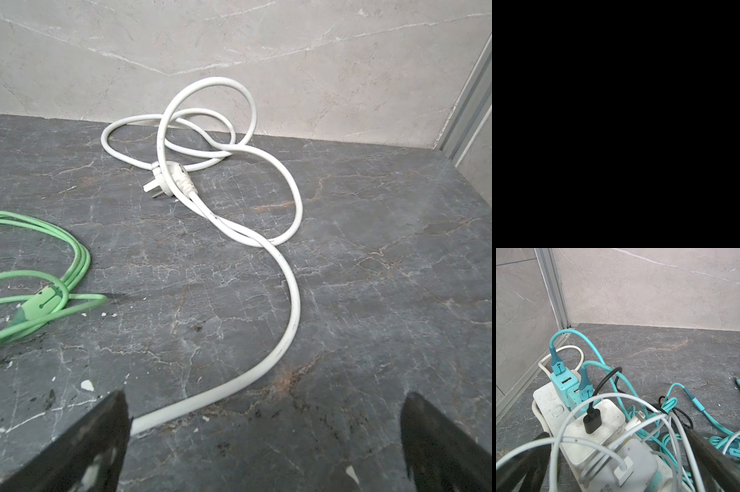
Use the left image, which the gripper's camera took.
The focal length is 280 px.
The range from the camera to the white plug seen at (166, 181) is 26.9 centimetres.
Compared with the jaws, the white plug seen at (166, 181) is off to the left.
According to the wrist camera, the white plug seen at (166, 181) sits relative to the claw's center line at 1.9 centimetres up.
